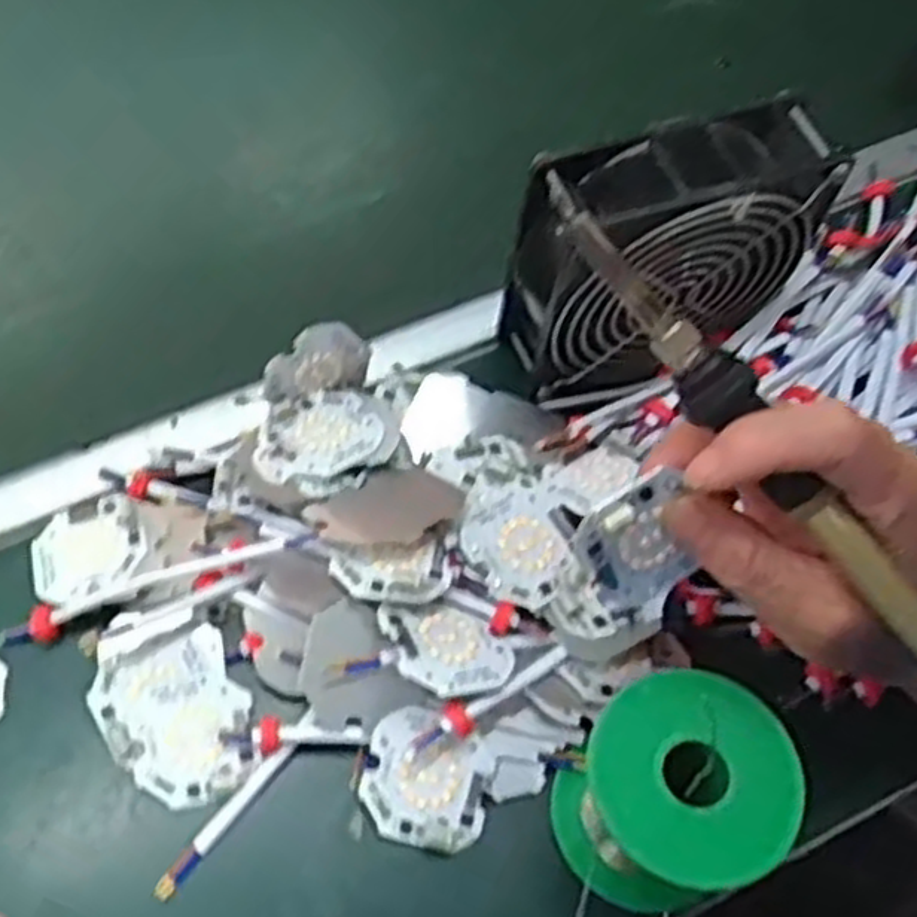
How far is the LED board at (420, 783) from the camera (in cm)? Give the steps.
Opposite edges: (420, 706), (420, 850)
Real size ≈ 5.3 cm
Apparent size = 850 - 706 = 144 px
Focal length ≈ 1050 px
Depth = focal length * real size / apparent size = 1050 * 5.3 / 144 = 38.6 cm
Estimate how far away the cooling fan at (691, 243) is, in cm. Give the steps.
Opposite edges: (508, 264), (850, 173)
Real size ≈ 14.6 cm
Apparent size = sqrt((850 - 508)^2 + (264 - 173)^2) = 354 px
Depth = focal length * real size / apparent size = 1050 * 14.6 / 354 = 43.3 cm
